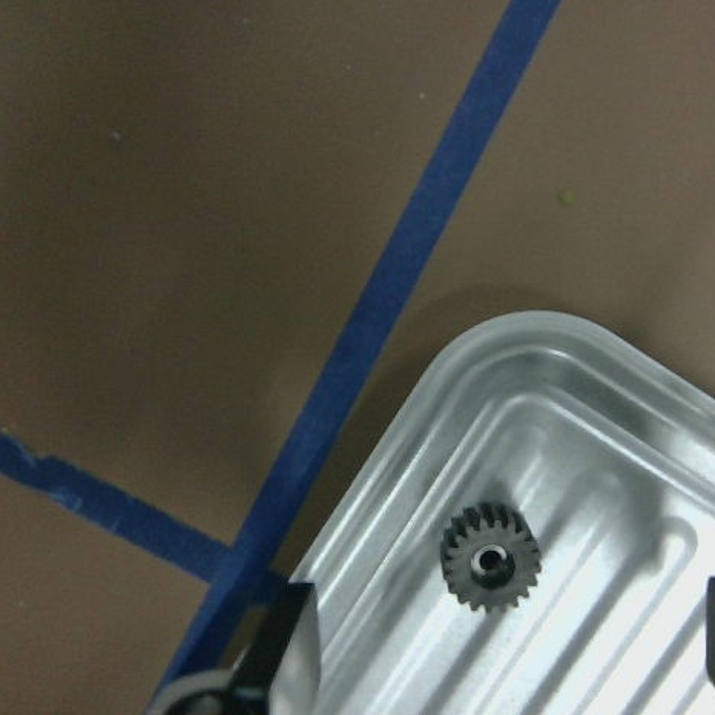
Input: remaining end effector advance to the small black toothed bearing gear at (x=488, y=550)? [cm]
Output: approximately 0.8 cm
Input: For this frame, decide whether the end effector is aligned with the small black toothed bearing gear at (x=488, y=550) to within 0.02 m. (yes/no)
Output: yes
